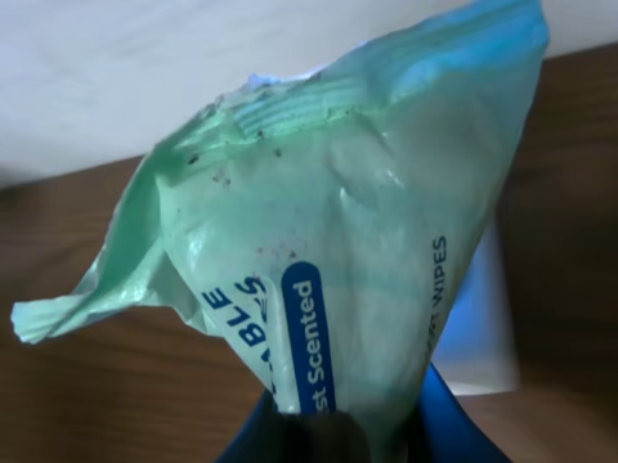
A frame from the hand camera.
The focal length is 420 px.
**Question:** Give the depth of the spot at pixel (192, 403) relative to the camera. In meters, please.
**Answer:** about 0.231 meters

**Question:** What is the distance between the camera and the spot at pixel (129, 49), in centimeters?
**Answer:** about 20.8 centimeters

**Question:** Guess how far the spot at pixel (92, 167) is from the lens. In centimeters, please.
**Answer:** about 34.3 centimeters

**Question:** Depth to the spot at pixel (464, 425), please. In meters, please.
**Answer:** about 0.059 meters

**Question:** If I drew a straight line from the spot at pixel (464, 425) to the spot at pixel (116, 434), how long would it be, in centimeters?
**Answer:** about 24.4 centimeters

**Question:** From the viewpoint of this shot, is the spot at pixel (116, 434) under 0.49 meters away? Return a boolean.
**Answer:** true

